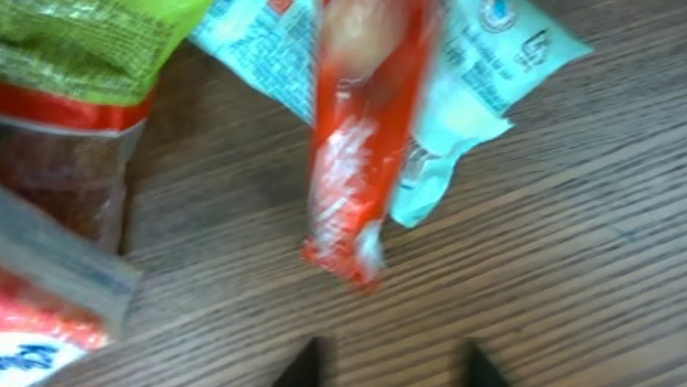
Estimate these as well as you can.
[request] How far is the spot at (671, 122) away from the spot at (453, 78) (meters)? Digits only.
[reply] 0.101
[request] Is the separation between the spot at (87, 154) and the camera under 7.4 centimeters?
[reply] no
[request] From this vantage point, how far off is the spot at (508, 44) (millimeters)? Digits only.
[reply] 130
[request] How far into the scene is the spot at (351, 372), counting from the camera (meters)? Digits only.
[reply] 0.215
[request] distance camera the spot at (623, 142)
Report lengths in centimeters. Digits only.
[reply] 17.7
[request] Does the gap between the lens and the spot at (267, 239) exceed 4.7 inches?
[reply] yes
